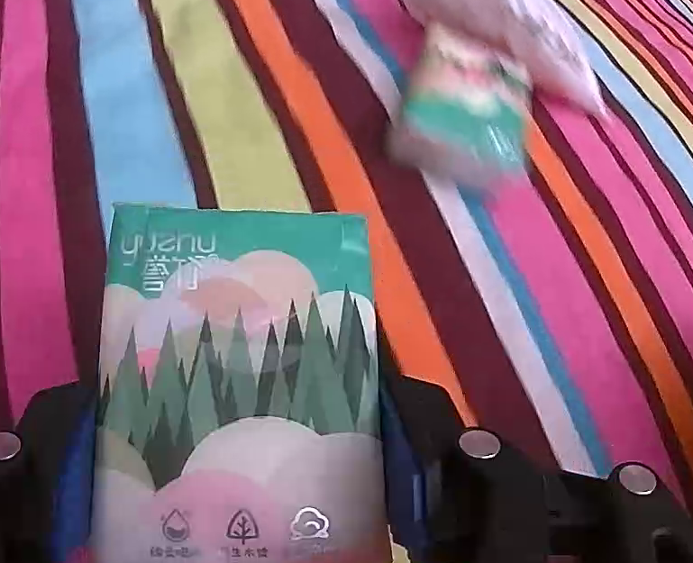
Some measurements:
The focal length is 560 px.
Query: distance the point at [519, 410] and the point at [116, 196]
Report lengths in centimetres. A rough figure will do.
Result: approx. 15 centimetres
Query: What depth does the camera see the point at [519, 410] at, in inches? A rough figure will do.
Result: approx. 7 inches
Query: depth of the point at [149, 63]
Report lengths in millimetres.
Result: approx. 200 millimetres
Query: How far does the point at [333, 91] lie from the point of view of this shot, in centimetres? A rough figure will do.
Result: approx. 22 centimetres
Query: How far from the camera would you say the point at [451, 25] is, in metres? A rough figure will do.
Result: approx. 0.23 metres
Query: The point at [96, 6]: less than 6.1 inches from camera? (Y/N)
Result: N
